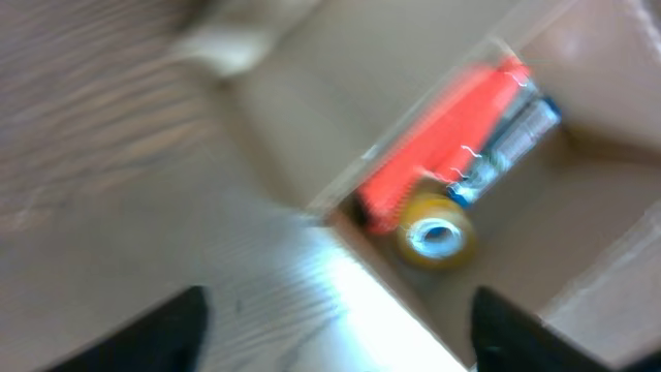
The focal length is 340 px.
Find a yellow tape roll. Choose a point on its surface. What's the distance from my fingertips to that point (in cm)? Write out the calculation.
Where the fingertips would meet: at (330, 305), depth ≈ 9.5 cm
Yellow tape roll: at (437, 239), depth ≈ 27.4 cm
Ahead = object depth − fingertip depth = 27.4 − 9.5 = 17.9 cm
Right of the fingertips ≈ 8.6 cm
Down from the fingertips ≈ 0.9 cm
Distance = √(ahead² + right² + down²) = √(17.9² + 8.6² + 0.9²) = 19.9 cm
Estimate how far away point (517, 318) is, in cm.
7.4
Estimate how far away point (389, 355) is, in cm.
30.7
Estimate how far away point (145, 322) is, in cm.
6.9
